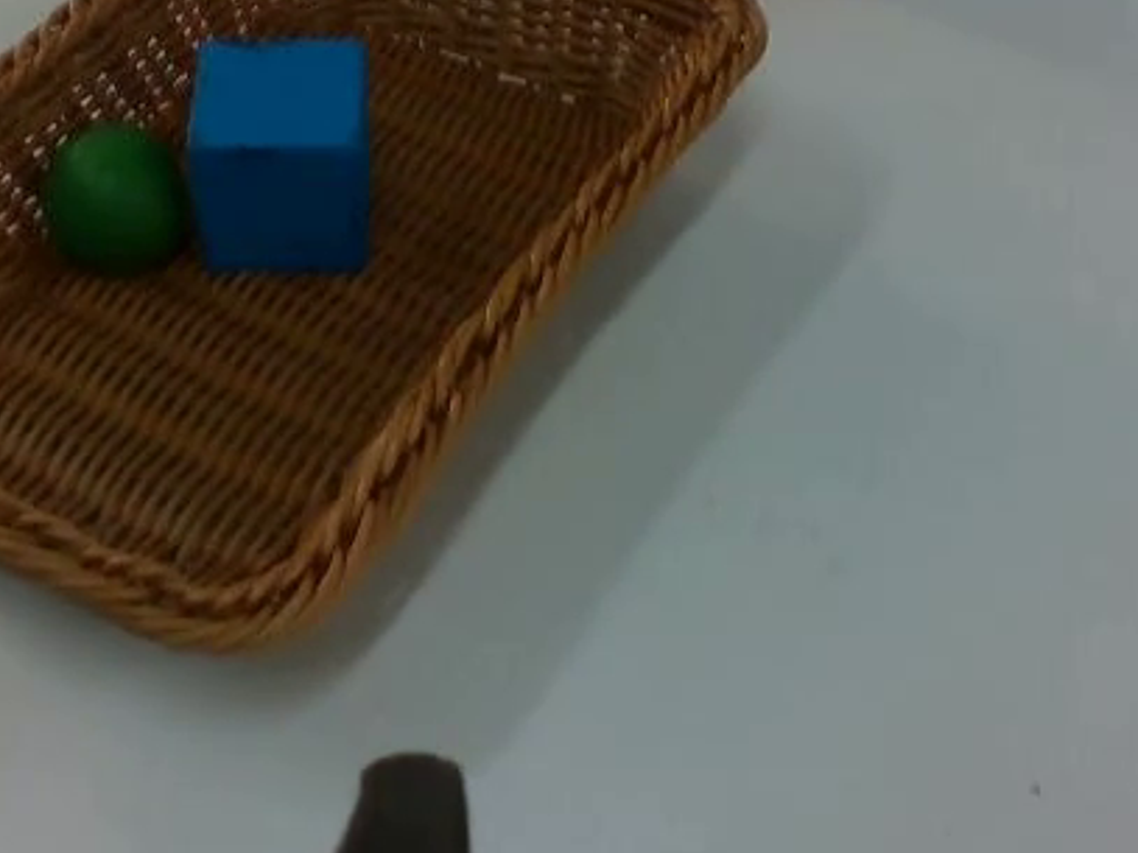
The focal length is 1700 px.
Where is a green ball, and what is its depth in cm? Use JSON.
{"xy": [116, 191], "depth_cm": 50.3}
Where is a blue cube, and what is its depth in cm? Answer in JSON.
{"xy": [275, 141], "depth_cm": 48.5}
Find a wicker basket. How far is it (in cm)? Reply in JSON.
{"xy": [188, 448], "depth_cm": 48.2}
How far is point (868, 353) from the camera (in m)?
0.53
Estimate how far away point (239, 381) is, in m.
0.50
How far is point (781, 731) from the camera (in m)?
0.44
